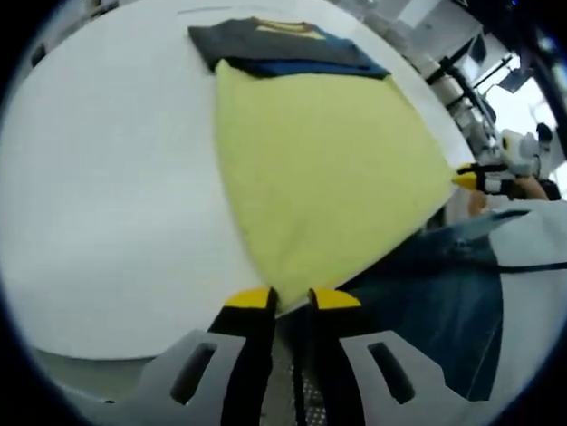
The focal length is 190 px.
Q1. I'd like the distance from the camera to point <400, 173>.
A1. 0.192m

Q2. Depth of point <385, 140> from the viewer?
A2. 0.202m

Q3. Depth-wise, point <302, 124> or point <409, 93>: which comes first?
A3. Point <302, 124>

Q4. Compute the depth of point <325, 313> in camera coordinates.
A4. 0.082m

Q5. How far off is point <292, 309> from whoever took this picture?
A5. 0.120m

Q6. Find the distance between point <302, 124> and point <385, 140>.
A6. 0.114m

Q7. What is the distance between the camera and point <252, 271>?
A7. 0.121m

